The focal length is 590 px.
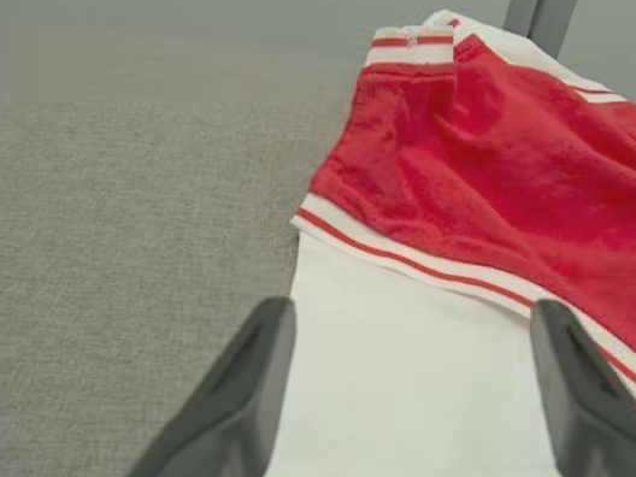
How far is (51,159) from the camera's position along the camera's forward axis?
282mm

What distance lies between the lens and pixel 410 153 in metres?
0.256

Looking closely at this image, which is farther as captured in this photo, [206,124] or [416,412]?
[206,124]

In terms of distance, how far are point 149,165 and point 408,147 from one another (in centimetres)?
11.8

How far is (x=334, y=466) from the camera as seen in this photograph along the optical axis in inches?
6.64

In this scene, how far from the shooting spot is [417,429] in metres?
0.174

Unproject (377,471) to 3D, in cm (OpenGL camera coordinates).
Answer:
(1.7, -6.8, -16.6)

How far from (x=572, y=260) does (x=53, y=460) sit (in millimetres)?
198

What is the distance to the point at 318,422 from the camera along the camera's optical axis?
0.179 metres

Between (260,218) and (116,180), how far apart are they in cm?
6.7

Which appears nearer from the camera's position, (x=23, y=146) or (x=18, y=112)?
(x=23, y=146)

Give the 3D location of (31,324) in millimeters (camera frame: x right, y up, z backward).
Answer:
(-95, -29, -206)

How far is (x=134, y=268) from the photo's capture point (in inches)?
9.02

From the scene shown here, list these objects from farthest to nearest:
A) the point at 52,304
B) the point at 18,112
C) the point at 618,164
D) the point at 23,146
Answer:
the point at 18,112, the point at 23,146, the point at 618,164, the point at 52,304

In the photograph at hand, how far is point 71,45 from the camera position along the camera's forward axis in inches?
15.58

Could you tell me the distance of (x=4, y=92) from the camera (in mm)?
334

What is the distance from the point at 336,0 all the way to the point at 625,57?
0.356 m

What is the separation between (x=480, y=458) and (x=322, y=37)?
0.615 meters

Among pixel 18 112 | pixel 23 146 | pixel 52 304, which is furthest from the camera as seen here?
pixel 18 112

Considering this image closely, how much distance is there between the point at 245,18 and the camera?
27.45 inches

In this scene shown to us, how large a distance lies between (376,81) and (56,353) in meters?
0.154

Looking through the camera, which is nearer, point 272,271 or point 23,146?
point 272,271

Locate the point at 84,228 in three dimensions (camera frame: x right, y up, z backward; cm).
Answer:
(-9.1, 0.4, -24.5)
